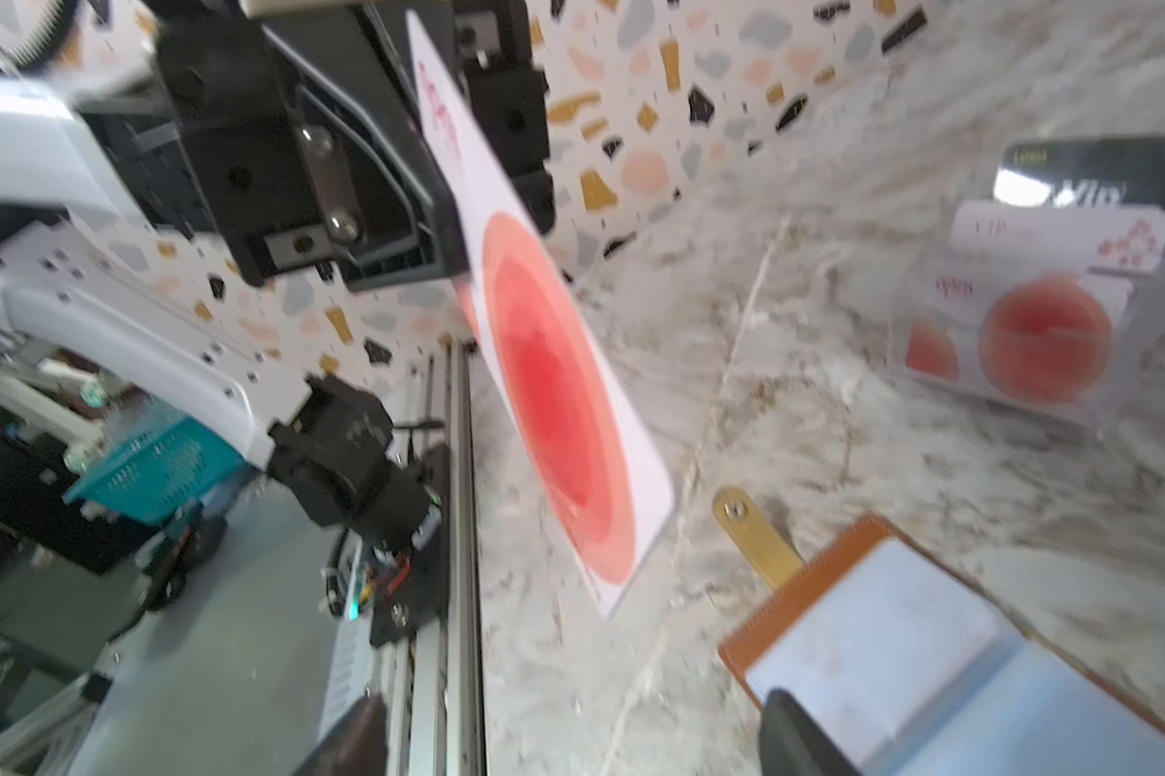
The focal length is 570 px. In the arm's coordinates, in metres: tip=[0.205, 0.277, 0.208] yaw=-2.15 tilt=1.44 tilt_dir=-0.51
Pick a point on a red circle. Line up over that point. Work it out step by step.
Red circle: pixel (1049, 329)
Where the gripper would land: below the picture
Error right in the picture ~ 0.180 m
Error up in the picture ~ 0.182 m
Picture right, in the arm's axes = (cos(yaw), sin(yaw)) = (cos(-2.15), sin(-2.15)) = (-0.547, -0.837)
Picture up, in the arm's axes = (-sin(yaw), cos(yaw)) = (0.837, -0.547)
Move = error right * picture right + error up * picture up = 0.180 * (-0.547, -0.837) + 0.182 * (0.837, -0.547) = (0.054, -0.250) m
Target = tip + move = (0.205, 0.277) + (0.054, -0.250) = (0.259, 0.027) m
Length of the move = sqrt(0.054**2 + (-0.250)**2) = 0.256 m
Lined up already (within 0.02 m)? 0.256 >= 0.02, so no
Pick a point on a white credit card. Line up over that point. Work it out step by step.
White credit card: pixel (1065, 238)
Where the gripper would land: below the picture
Error right in the picture ~ 0.209 m
Error up in the picture ~ 0.216 m
Picture right, in the arm's axes = (cos(yaw), sin(yaw)) = (cos(-2.15), sin(-2.15)) = (-0.547, -0.837)
Picture up, in the arm's axes = (-sin(yaw), cos(yaw)) = (0.837, -0.547)
Move = error right * picture right + error up * picture up = 0.209 * (-0.547, -0.837) + 0.216 * (0.837, -0.547) = (0.066, -0.293) m
Target = tip + move = (0.205, 0.277) + (0.066, -0.293) = (0.271, -0.016) m
Length of the move = sqrt(0.066**2 + (-0.293)**2) = 0.300 m
Lined up already (within 0.02 m)? 0.300 >= 0.02, so no
